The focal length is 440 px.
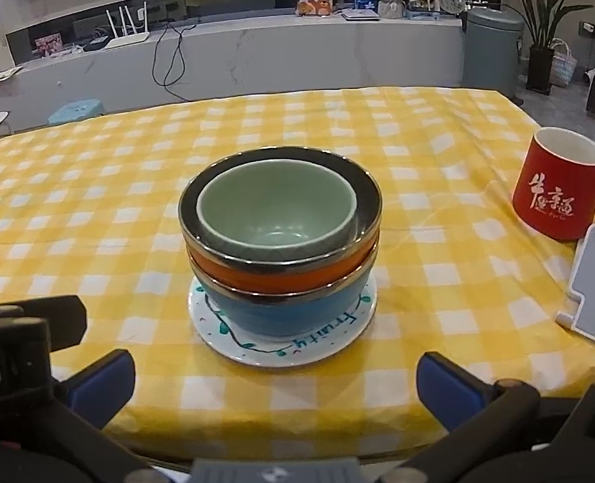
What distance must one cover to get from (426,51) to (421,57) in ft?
0.112

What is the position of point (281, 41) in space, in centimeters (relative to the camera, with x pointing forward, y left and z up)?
(175.3, 6.0, 85.8)

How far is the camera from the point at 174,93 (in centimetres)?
185.6

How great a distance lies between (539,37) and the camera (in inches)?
69.18

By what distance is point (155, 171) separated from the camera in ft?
1.824

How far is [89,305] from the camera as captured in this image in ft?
1.223

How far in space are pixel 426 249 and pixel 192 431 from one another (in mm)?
264

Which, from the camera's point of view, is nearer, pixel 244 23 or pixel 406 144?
pixel 406 144

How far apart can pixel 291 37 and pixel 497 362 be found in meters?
1.743

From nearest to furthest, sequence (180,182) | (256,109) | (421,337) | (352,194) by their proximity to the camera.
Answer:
1. (352,194)
2. (421,337)
3. (180,182)
4. (256,109)

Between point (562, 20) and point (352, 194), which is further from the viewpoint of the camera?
point (562, 20)

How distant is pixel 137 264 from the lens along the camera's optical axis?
16.33 inches

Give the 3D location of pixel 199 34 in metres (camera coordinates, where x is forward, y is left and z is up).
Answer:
(1.710, 0.413, 0.894)

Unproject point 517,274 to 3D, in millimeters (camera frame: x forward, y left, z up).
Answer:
(368, -203, -30)

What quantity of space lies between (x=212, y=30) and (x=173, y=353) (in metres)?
1.759

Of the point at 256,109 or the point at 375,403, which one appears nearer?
the point at 375,403

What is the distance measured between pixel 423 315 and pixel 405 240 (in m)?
0.096

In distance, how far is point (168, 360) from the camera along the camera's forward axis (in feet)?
1.062

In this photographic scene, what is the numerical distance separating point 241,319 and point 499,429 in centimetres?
23.0

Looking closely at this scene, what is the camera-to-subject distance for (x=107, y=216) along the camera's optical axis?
48.2 cm

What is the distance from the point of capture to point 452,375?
0.376ft

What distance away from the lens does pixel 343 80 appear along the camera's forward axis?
1.863 m

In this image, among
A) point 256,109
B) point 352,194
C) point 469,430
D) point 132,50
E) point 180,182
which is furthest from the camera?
point 132,50
